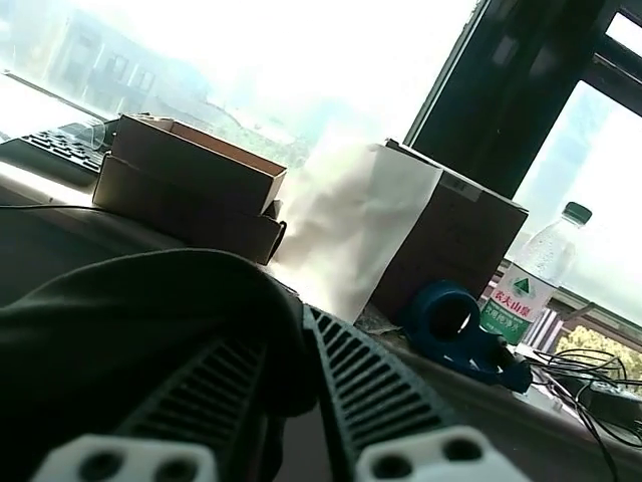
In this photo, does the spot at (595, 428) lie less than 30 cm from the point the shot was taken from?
no
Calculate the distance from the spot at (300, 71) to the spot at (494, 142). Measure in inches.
14.7 in or so.
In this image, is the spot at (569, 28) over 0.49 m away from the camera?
yes
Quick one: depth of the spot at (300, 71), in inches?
It's about 33.7 in away.
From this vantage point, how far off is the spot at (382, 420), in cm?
Its depth is about 8.7 cm.
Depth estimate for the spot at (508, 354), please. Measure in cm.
Close to 59.3 cm.
